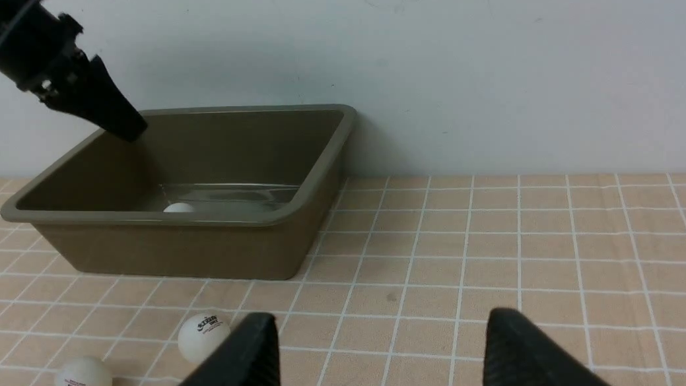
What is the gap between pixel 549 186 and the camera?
2.042 feet

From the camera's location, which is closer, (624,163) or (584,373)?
(584,373)

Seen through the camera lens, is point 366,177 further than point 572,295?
Yes

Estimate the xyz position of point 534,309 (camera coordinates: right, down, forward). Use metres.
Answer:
(0.153, 0.093, 0.475)

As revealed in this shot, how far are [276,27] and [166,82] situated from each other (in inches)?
6.40

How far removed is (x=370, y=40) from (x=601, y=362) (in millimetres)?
373

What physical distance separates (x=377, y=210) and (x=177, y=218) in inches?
8.56

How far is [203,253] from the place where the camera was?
551 mm

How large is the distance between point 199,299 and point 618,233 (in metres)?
0.389

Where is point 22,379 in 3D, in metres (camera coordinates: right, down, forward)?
(-0.266, 0.155, 0.506)

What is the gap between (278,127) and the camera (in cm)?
67.9

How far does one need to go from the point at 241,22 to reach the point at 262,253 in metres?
0.263

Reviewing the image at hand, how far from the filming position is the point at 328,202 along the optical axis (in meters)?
0.634

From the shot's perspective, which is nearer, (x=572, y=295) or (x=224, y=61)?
(x=572, y=295)

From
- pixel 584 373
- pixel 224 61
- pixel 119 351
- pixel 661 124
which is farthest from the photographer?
pixel 224 61

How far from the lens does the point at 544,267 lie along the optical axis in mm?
516

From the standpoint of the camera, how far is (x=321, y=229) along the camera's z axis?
0.625 m

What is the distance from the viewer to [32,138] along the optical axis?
80.4cm

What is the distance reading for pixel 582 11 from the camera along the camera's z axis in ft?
1.801

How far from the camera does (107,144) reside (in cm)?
70.2

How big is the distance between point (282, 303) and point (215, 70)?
0.296 m

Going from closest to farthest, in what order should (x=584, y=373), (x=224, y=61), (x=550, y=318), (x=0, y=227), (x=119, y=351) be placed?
(x=584, y=373)
(x=550, y=318)
(x=119, y=351)
(x=224, y=61)
(x=0, y=227)

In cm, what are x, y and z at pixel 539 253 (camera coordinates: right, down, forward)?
(17.6, 5.5, 53.3)
